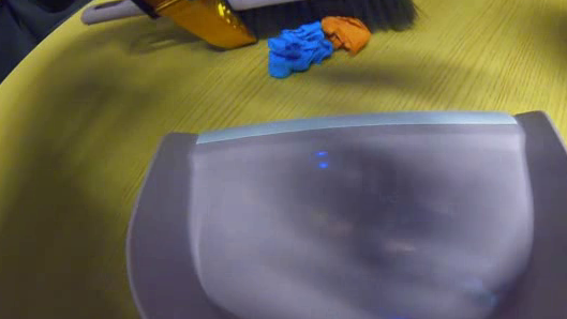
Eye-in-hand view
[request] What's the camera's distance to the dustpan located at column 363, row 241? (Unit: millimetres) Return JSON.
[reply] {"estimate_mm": 140}
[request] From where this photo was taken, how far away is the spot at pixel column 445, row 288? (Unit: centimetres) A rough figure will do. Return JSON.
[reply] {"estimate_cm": 12}
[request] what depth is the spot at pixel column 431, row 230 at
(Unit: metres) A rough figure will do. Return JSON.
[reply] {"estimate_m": 0.13}
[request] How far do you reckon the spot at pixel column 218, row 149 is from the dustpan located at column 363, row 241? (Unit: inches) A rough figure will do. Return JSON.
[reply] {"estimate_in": 4}
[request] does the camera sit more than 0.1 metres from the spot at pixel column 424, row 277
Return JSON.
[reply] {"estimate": true}
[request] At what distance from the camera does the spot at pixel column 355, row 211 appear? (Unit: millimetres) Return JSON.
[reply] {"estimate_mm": 147}
